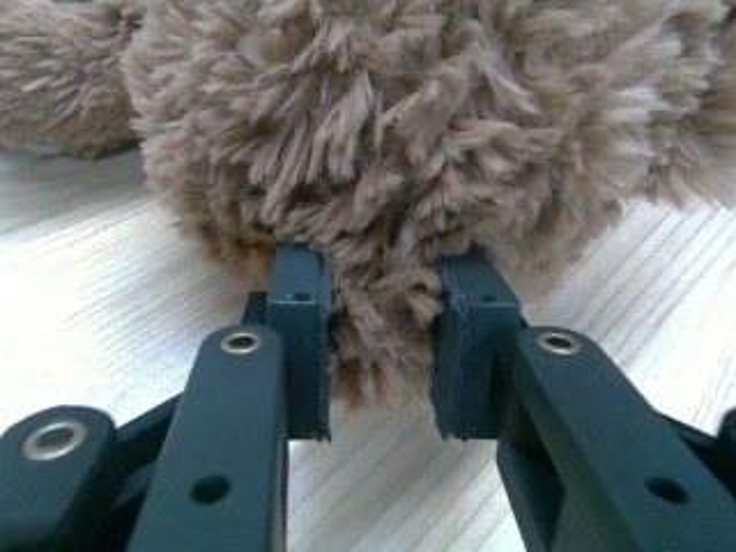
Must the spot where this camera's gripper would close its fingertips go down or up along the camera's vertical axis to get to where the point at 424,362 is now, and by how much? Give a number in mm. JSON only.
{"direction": "down", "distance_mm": 21}

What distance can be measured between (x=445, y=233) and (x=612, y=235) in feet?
0.38

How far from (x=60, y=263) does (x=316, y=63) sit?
11.5cm

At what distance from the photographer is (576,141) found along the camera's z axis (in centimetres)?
9.0

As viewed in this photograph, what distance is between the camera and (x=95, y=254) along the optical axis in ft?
0.51

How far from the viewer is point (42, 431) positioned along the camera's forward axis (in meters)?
0.06

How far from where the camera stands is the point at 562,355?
74 millimetres

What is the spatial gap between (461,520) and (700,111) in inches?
4.11

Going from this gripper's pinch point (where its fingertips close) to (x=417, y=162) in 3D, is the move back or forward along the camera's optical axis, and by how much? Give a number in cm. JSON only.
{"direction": "back", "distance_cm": 2.0}

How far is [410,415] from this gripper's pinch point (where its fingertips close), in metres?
0.05

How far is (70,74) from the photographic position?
0.497 ft

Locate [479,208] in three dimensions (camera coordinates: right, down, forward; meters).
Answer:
(0.020, -0.012, 0.092)

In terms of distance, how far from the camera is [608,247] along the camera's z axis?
180 millimetres

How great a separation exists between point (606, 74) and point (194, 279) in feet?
0.40

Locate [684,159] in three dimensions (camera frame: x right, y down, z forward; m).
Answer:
(0.062, -0.023, 0.100)

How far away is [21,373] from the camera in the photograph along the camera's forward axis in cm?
13.2

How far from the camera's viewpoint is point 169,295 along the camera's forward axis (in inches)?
5.94

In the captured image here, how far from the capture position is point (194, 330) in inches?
5.73

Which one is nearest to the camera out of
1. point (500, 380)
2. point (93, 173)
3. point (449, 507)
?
point (500, 380)

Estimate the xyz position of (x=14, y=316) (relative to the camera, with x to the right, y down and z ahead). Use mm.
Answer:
(-104, 12, 141)

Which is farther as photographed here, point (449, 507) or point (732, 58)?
point (449, 507)

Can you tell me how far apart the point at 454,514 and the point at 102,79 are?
0.17 meters

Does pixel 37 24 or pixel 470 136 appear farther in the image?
pixel 37 24

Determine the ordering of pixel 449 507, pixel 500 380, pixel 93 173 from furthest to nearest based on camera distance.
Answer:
pixel 93 173 > pixel 449 507 > pixel 500 380

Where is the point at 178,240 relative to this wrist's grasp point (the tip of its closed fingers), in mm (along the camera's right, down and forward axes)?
(-62, -7, 54)

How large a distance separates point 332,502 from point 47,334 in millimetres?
94

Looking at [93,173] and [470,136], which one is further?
[93,173]
